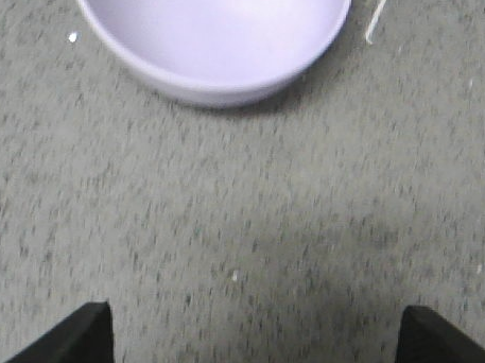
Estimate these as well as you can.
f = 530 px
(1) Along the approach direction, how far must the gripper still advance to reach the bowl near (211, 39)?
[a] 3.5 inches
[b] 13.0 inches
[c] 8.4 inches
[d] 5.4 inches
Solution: [c]
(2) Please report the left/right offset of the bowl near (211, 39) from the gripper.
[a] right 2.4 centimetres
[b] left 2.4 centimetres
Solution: [b]
